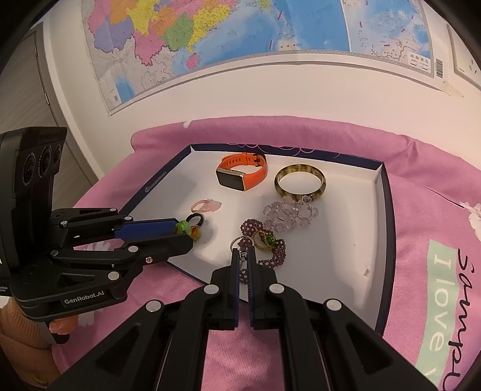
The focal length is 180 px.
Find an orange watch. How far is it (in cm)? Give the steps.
Pixel: (229, 178)
Edge pixels: (216, 171), (267, 171)
Size in pixels = 267 - 216 = 51 px
Real size ≈ 6.3 cm
Distance = focal length × real size / size in pixels = 180 × 6.3 / 51 = 22.2 cm
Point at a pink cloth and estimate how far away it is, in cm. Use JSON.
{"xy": [243, 358], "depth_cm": 10.3}
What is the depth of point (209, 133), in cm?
35.2
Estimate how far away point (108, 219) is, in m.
0.128
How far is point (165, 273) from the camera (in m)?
0.169
